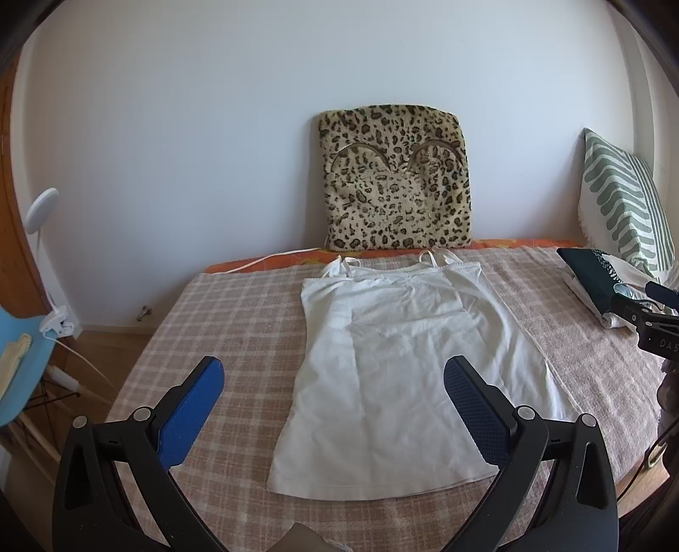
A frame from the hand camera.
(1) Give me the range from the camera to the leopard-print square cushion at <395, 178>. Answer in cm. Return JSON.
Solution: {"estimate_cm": 57.7}
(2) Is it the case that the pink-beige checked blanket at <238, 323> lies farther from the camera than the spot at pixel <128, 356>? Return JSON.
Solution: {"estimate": false}
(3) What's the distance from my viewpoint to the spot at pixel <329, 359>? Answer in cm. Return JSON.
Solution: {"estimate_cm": 32.6}
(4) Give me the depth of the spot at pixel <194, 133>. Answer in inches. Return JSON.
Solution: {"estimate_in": 22.2}
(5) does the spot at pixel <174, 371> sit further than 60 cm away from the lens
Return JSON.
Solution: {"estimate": false}
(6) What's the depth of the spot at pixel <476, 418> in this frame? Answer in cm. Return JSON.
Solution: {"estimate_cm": 7.1}
